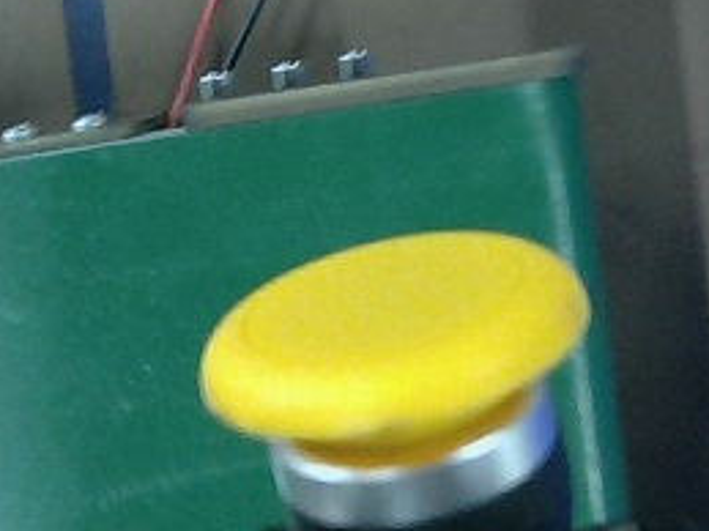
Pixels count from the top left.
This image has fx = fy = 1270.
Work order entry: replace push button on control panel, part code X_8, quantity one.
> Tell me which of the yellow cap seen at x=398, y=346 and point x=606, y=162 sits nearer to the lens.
yellow cap seen at x=398, y=346
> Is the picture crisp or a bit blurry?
It is a bit blurry, with soft edges and little fine detail.
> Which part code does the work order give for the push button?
The work order gives the part code X_8.
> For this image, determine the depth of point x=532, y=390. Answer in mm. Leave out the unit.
145
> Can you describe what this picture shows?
A large yellow mushroom-shaped button with a silvery collar stands in front of a green panel, with small metal fittings and a few wires along the panel's top edge.
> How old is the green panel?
The photo gives no way to tell how old the panel is.
